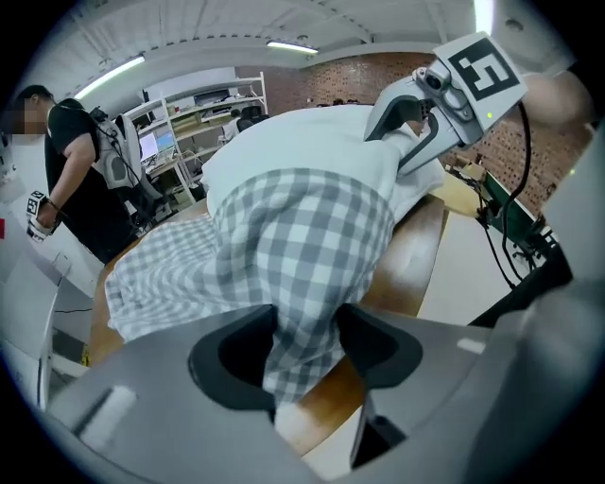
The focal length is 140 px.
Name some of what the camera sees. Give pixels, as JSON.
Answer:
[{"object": "pillowcase", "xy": [293, 245]}]

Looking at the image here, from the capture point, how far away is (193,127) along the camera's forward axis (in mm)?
1609
